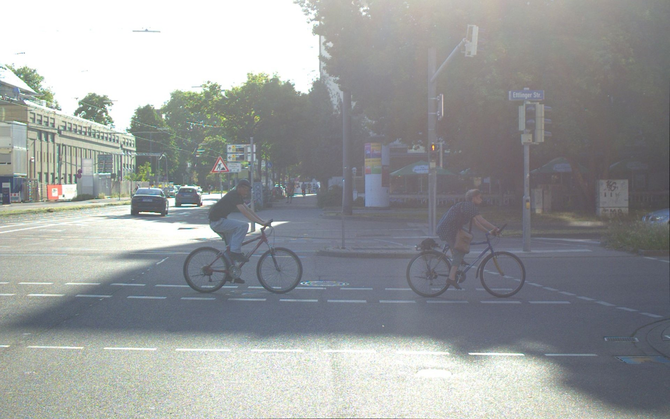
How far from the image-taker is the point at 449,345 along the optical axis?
476 inches

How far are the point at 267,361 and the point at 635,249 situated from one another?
16.0m

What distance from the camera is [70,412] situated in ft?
27.1

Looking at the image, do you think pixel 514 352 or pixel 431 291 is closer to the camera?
pixel 514 352

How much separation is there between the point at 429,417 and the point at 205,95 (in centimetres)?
7155

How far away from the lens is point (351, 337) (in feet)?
41.3

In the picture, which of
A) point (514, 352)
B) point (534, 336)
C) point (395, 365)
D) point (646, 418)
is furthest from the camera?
point (534, 336)

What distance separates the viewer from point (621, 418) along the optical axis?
8.32 m

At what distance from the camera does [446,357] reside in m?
11.4

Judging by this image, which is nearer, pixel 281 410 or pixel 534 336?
pixel 281 410

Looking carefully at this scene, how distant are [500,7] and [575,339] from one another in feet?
113

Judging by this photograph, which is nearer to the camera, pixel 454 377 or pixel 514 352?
pixel 454 377

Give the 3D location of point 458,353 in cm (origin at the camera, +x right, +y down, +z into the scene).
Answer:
(121, 142, 1152)

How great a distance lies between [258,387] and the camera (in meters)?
9.57

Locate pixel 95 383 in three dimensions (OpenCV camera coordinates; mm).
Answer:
(-1886, 1404, 9503)

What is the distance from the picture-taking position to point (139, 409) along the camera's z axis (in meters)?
8.44

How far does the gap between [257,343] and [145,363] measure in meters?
1.81

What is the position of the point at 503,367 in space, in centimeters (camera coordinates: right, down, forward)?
(154, 146, 1080)

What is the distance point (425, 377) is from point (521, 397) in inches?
44.2

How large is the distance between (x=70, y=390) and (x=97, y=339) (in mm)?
3212

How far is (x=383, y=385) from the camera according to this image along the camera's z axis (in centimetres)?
962

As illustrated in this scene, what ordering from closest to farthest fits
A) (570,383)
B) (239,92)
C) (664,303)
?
(570,383), (664,303), (239,92)

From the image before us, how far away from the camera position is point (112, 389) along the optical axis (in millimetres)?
9219
